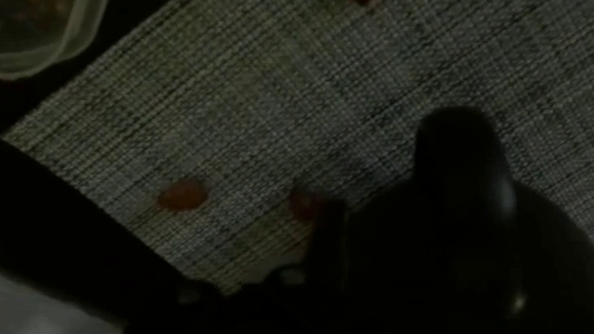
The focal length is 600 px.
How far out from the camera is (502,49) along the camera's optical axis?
8.02 inches

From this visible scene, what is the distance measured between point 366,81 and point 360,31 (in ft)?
0.062

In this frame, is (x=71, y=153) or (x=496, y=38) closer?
(x=496, y=38)

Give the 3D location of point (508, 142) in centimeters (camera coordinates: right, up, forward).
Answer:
(8.2, 1.0, 22.4)

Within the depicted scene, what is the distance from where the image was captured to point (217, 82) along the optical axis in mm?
212

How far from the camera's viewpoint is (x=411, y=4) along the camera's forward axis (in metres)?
0.196

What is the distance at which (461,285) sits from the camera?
0.151 metres

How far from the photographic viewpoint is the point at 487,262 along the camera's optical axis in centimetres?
14.9

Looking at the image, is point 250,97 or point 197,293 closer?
point 197,293

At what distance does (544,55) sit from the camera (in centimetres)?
20.5

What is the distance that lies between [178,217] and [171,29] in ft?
0.250

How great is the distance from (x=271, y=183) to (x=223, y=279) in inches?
2.06

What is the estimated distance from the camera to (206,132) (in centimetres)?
22.2

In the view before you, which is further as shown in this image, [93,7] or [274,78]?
[274,78]

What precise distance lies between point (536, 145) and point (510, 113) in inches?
0.76

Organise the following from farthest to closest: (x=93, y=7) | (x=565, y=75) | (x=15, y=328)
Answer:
(x=15, y=328)
(x=565, y=75)
(x=93, y=7)

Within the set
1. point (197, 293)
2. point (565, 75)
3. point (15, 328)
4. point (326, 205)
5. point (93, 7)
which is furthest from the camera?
point (15, 328)

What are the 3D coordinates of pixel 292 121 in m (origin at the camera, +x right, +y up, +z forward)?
(-0.001, 0.017, 0.220)

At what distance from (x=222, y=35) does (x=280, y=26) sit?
0.064 feet

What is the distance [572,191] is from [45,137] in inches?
7.99

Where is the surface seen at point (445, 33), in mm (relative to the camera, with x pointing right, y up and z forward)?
(51, 46, 201)

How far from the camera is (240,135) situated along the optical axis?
223 mm

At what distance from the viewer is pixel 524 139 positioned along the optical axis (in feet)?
0.733
